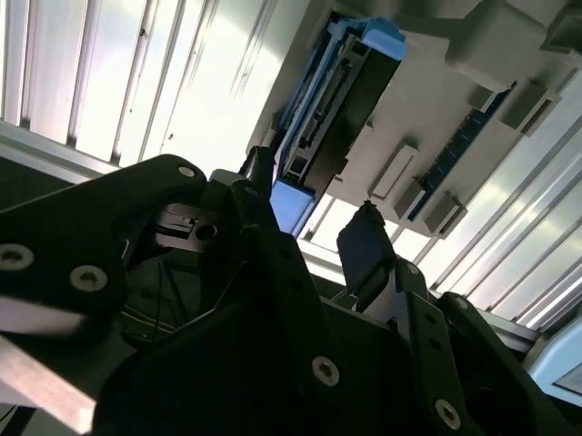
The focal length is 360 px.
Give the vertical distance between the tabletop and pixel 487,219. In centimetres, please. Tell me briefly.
Its height is 0.0 centimeters.
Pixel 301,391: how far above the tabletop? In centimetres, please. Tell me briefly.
It's 27.5 centimeters up.
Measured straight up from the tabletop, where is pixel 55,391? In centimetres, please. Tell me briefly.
Its height is 27.7 centimeters.
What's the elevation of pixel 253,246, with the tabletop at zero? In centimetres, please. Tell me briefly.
It's 23.8 centimeters up.
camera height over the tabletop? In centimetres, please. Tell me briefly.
It's 31.1 centimeters up.
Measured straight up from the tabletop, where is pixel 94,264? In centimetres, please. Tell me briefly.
It's 26.0 centimeters up.
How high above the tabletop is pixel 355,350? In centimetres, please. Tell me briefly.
Its height is 25.6 centimeters.
